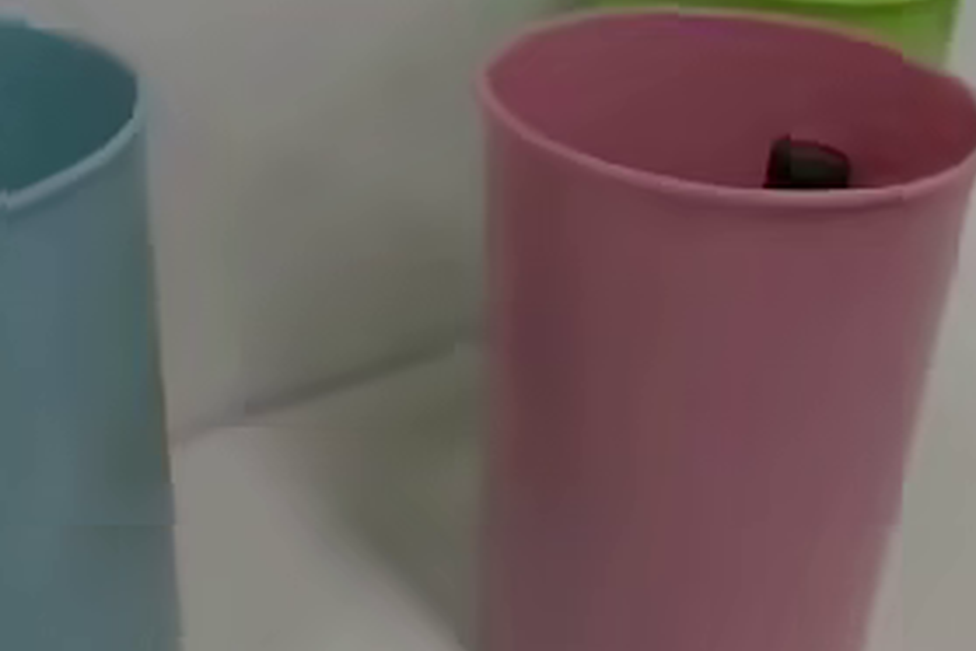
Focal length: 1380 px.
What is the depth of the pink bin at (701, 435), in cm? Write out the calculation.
True span ≈ 13.8 cm
Edge pixels: (491, 386), (921, 386)
Span in the image = 921 − 491 = 430 px
Depth = focal length × true span ÷ span in the image = 1380 × 13.8 ÷ 430 = 44.3 cm
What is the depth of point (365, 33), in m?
0.59
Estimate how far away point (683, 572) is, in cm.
43.4
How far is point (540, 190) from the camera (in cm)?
38.8
